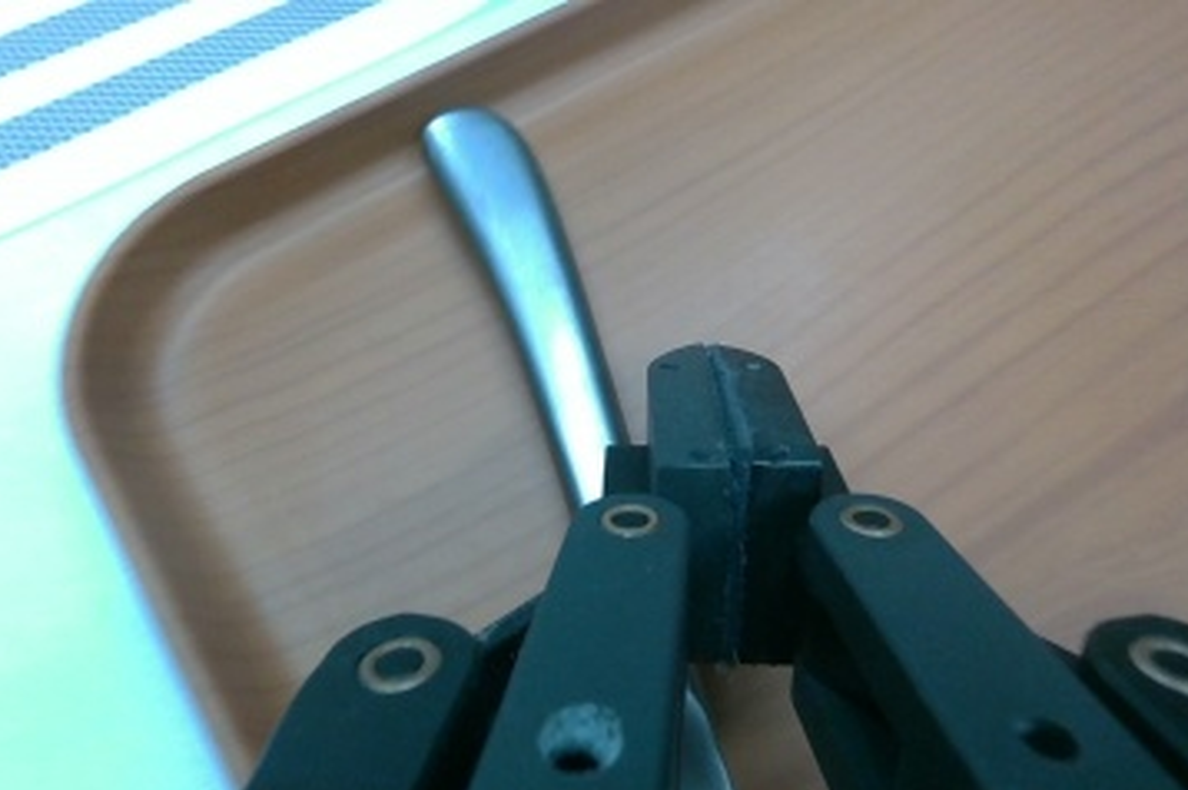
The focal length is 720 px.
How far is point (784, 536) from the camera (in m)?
0.080
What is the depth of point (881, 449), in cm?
11.5
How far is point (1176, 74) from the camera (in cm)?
15.2
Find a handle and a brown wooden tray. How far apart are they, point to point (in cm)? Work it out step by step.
Handle: pixel (476, 147), depth: about 12.8 cm
Brown wooden tray: pixel (983, 207), depth: about 13.5 cm
Gap in the image plane: about 9.5 cm
Depth gap = 13.5 - 12.8 = 0.7 cm
Total distance = sqrt(gap in the image plane^2 + depth gap^2) = sqrt(9.5^2 + 0.7^2) = 9.5 cm
